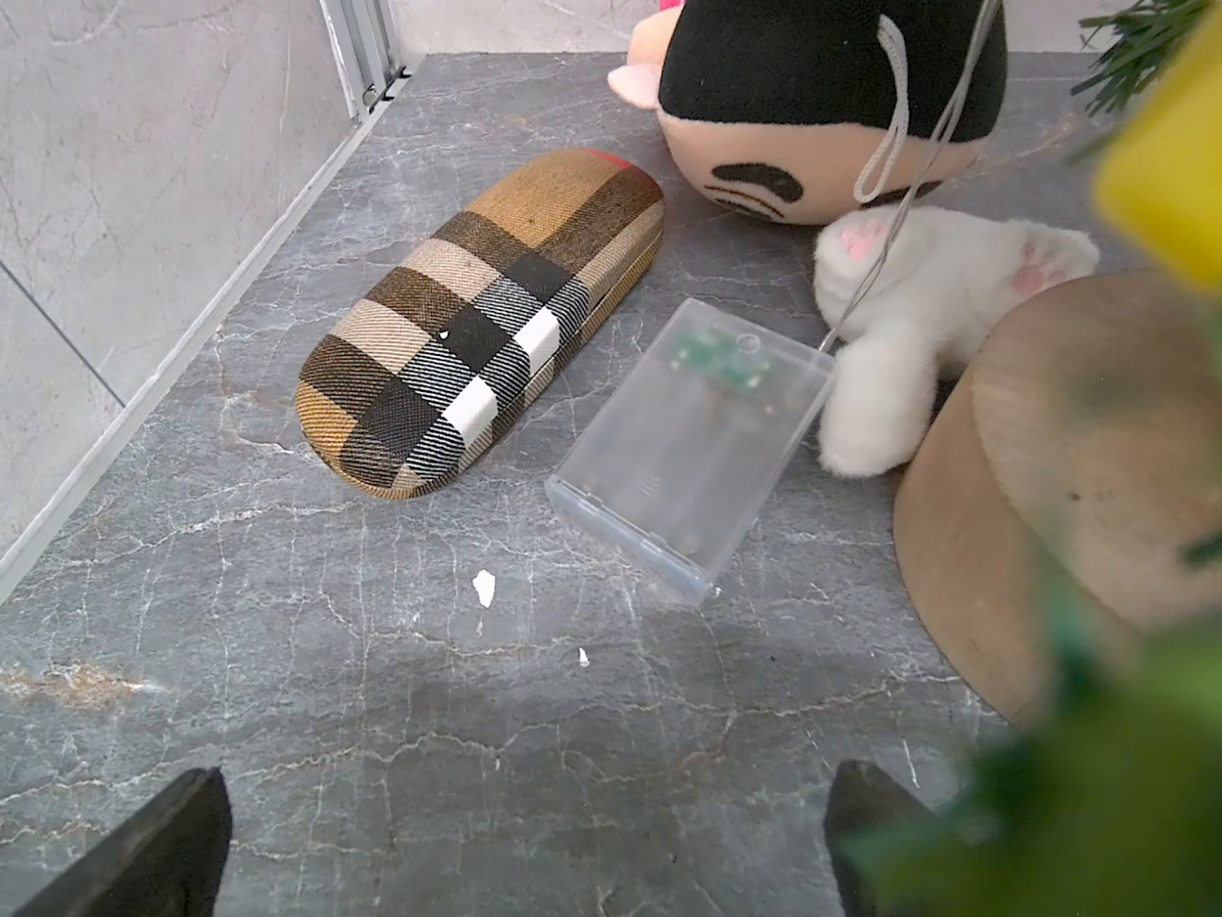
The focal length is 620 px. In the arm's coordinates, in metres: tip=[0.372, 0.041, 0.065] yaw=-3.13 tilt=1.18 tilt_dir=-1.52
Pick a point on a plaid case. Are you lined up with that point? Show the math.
Plaid case: at (457, 339)
Spot straight below the gripper: (551, 874)
Gap right in the image ~ -0.022 m
Gap up in the image ~ 0.126 m
Image right, in the arm's axes = (cos(yaw), sin(yaw)) = (cos(-3.13), sin(-3.13)) = (-1.000, -0.012)
Image up, in the arm's axes = (-sin(yaw), cos(yaw)) = (0.012, -1.000)
Move = gap right * image right + gap up * image up = -0.022 * (-1.000, -0.012) + 0.126 * (0.012, -1.000) = (0.024, -0.126) m
New position = tip + move = (0.372, 0.041) + (0.024, -0.126) = (0.396, -0.085) m
Length of the move = sqrt(0.024**2 + (-0.126)**2) = 0.128 m
Lined up (within 0.02 m)? 0.128 >= 0.02, so no
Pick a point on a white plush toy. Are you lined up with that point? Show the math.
White plush toy: at (965, 267)
Spot straight below the gripper: (551, 874)
Gap right in the image ~ 0.130 m
Gap up in the image ~ 0.134 m
Image right, in the arm's axes = (cos(yaw), sin(yaw)) = (cos(-3.13), sin(-3.13)) = (-1.000, -0.012)
Image up, in the arm's axes = (-sin(yaw), cos(yaw)) = (0.012, -1.000)
Move = gap right * image right + gap up * image up = 0.130 * (-1.000, -0.012) + 0.134 * (0.012, -1.000) = (-0.128, -0.136) m
New position = tip + move = (0.372, 0.041) + (-0.128, -0.136) = (0.244, -0.095) m
Length of the move = sqrt((-0.128)**2 + (-0.136)**2) = 0.187 m
Lined up (within 0.02 m)? 0.187 >= 0.02, so no
